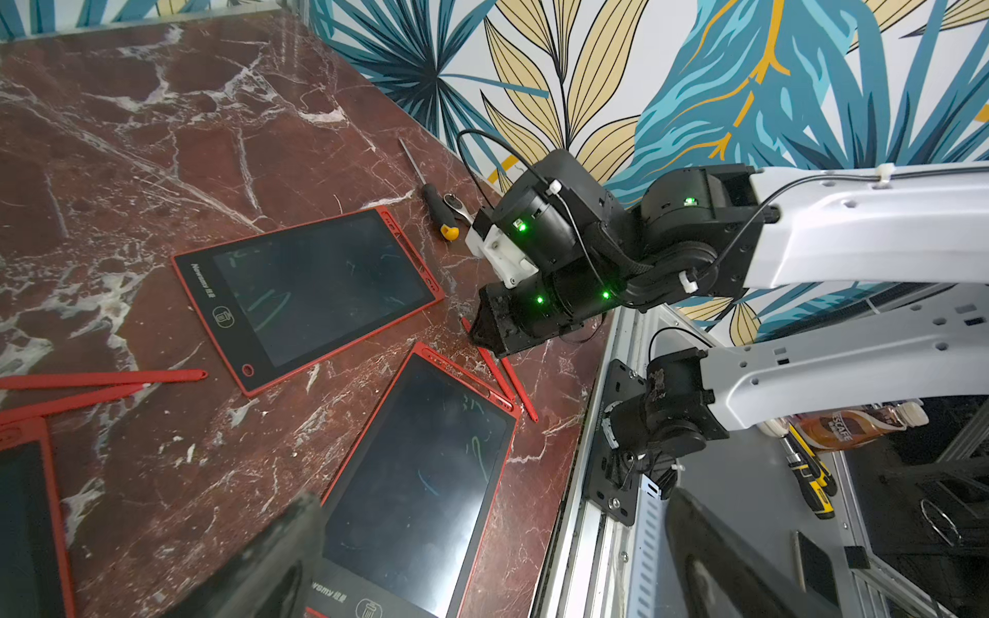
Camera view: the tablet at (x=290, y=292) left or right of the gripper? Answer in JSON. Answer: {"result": "left"}
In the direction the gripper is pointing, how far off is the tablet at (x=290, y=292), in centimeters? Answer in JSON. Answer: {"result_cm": 25.4}
